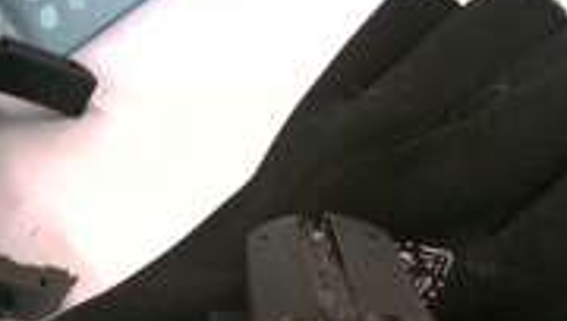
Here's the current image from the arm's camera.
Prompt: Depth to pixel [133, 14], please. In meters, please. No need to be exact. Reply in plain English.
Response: About 0.32 meters.

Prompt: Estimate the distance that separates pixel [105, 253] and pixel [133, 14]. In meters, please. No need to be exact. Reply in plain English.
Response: Estimated: 0.13 meters.

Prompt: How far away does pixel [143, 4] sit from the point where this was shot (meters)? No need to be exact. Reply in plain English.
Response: 0.32 meters, roughly.

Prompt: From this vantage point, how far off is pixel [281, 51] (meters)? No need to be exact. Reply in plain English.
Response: 0.28 meters.

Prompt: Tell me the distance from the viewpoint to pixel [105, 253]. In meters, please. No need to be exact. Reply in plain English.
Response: It's 0.24 meters away.

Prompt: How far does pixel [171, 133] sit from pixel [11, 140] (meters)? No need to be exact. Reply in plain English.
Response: Best guess: 0.07 meters.

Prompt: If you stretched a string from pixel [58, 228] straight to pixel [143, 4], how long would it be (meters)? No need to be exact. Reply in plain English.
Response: ~0.12 meters

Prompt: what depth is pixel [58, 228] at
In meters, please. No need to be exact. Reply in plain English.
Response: That's 0.25 meters.

